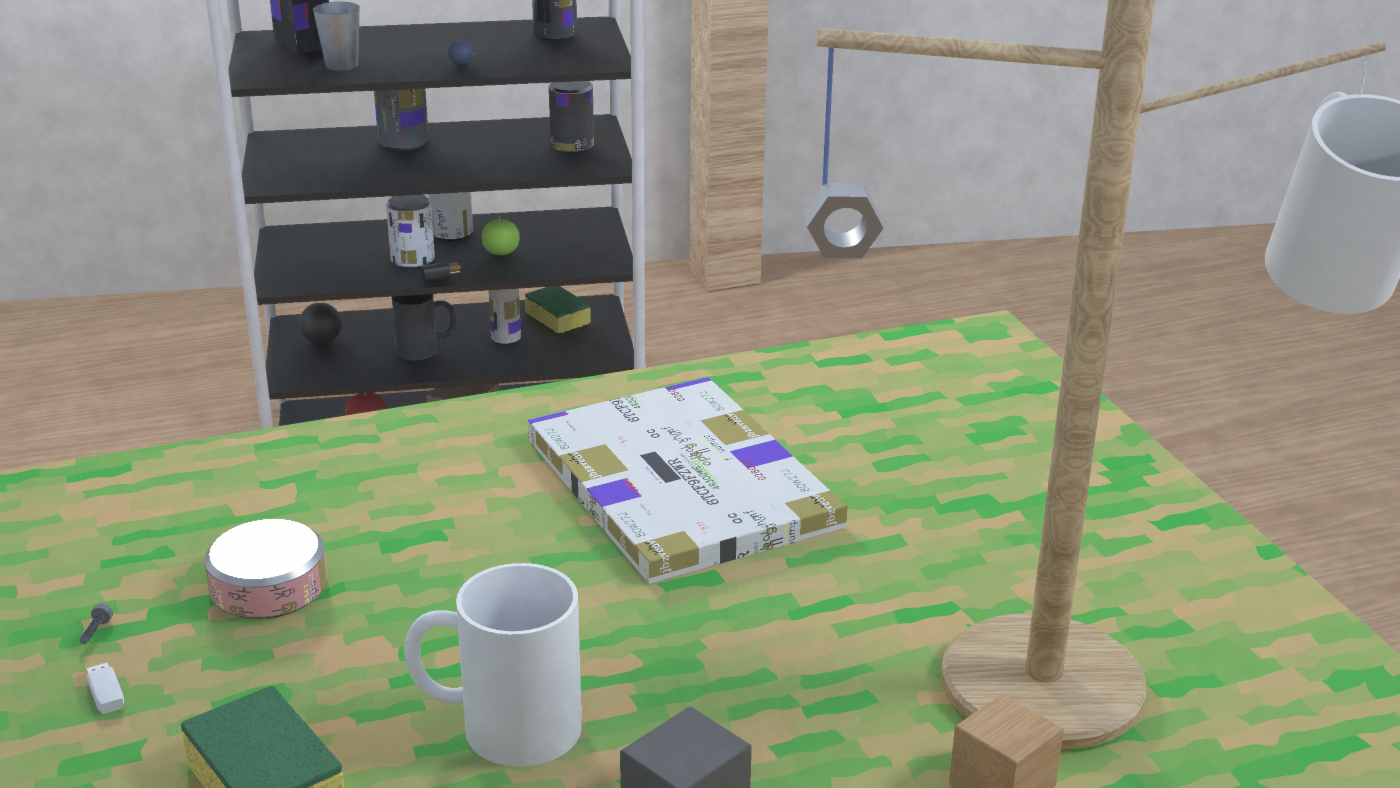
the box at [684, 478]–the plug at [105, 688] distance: 0.46 m
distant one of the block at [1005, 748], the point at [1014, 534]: The point at [1014, 534]
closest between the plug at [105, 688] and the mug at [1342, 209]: The mug
